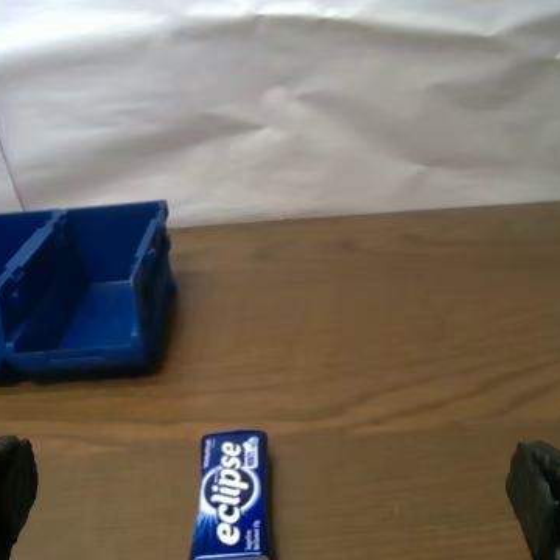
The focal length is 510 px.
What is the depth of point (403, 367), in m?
0.38
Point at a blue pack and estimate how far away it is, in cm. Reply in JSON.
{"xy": [234, 512], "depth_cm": 25.3}
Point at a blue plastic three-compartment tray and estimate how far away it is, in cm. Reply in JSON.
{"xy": [25, 294], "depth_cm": 37.8}
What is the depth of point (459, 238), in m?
0.55
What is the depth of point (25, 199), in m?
0.59
